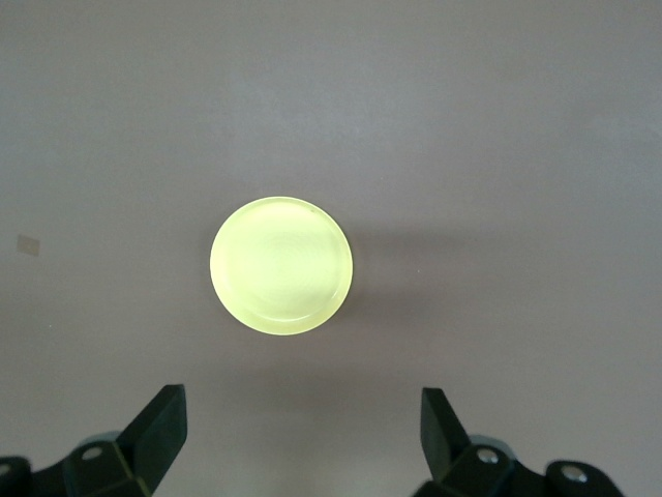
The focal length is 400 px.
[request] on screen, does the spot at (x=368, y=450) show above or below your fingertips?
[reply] below
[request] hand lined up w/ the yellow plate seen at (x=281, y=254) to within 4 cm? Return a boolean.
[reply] false
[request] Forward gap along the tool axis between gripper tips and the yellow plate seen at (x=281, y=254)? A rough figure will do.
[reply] 0.37 m
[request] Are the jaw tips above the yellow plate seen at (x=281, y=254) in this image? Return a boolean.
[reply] false
